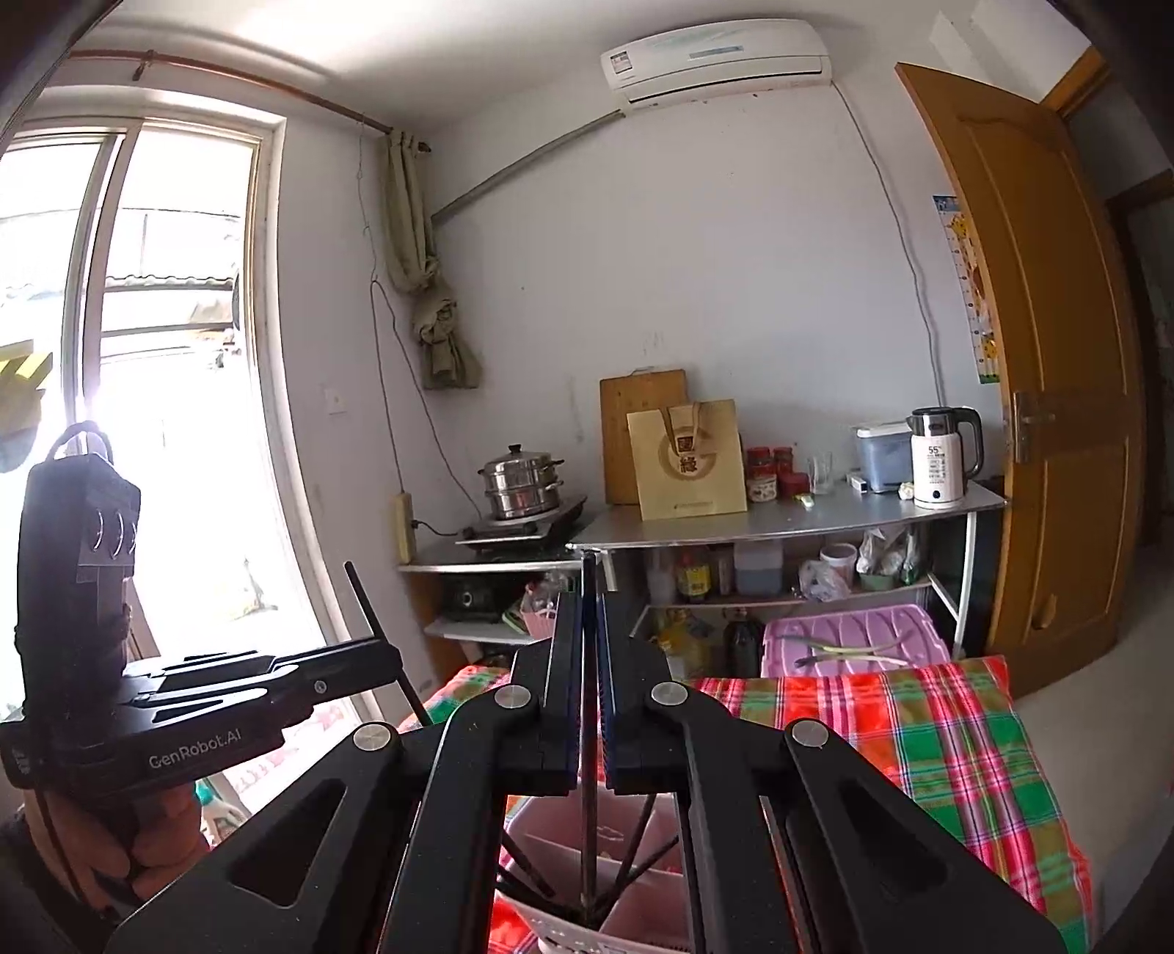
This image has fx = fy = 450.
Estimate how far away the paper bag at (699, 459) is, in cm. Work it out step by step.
True size ≈ 30.7 cm
Opposite edges: (635, 467), (740, 454)
Apparent size = √((740 - 635)² + (467 - 454)²) = 106 px
Depth = focal length × true size / apparent size = 450 × 30.7 / 106 = 130.3 cm
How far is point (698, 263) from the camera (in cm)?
136.5
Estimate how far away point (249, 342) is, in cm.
107.6
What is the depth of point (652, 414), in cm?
125.4
